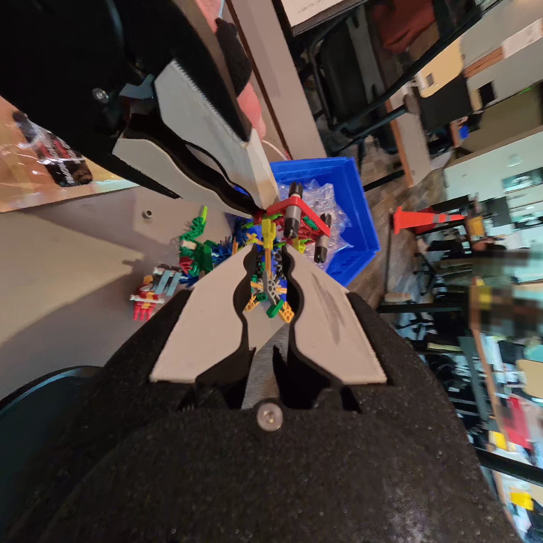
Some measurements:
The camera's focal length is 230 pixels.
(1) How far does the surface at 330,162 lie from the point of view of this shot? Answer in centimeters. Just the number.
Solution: 42.0
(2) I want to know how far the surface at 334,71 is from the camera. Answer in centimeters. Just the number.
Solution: 121.5
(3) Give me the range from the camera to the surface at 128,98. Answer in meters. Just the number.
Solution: 0.115
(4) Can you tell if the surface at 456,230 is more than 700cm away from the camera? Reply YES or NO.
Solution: NO.
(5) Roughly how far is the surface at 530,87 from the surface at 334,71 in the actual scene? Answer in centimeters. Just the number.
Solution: 635.1
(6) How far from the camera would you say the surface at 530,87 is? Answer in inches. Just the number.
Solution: 177.1
